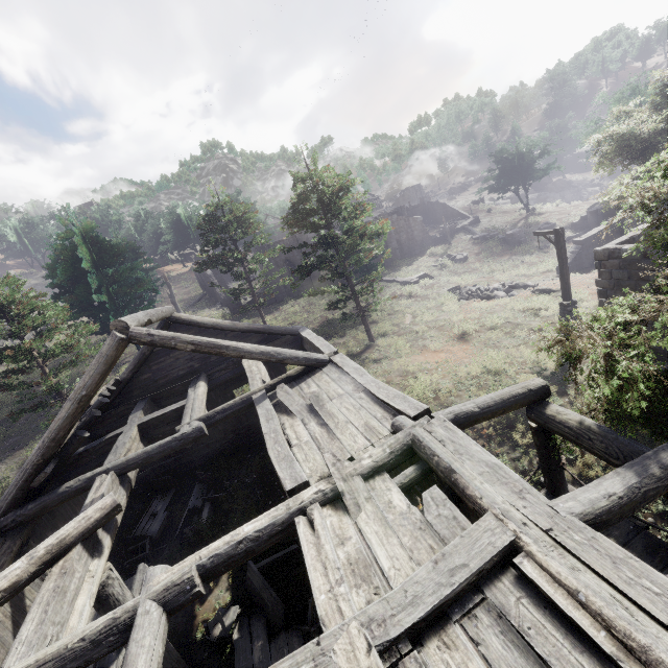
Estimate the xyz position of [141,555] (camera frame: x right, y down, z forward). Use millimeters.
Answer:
(-5883, 6776, 10203)

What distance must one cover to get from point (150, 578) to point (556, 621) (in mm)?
4916

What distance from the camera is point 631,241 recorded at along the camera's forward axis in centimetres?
1275

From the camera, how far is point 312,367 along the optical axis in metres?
9.94

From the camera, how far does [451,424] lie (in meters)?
5.43

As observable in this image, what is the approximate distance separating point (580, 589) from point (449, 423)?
264 centimetres

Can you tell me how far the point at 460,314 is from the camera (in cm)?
2083

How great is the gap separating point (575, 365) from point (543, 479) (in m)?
3.70

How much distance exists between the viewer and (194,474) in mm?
13578

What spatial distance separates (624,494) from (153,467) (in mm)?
14638

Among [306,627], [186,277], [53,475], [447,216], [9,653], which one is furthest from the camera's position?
[186,277]

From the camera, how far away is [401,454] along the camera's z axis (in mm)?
5395

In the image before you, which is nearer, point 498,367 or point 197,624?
point 197,624

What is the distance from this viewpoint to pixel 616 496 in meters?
3.79

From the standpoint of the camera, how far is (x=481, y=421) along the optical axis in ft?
19.4

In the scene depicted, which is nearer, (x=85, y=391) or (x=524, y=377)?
(x=85, y=391)

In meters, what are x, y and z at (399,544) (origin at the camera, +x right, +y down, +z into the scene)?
(0.81, 2.61, 4.14)

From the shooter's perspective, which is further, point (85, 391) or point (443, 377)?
point (443, 377)

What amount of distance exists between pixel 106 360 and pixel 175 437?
8.26 ft

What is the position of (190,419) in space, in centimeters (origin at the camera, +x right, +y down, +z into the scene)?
(-402, 238, 936)

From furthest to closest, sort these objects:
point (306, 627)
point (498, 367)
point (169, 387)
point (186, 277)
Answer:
1. point (186, 277)
2. point (498, 367)
3. point (169, 387)
4. point (306, 627)

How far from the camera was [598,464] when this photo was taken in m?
9.34

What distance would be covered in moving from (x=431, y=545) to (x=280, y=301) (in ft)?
109
